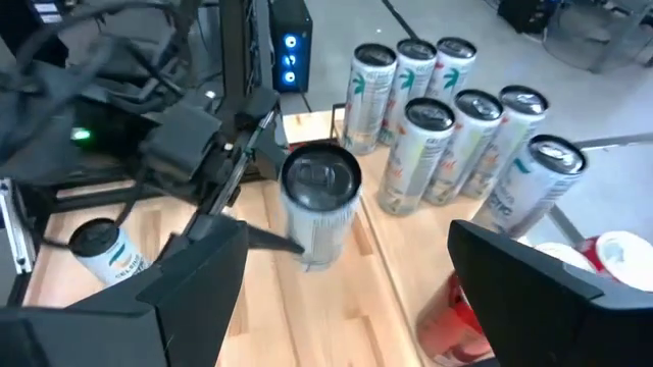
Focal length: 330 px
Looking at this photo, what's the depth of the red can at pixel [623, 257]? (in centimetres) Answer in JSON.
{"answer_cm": 28.1}
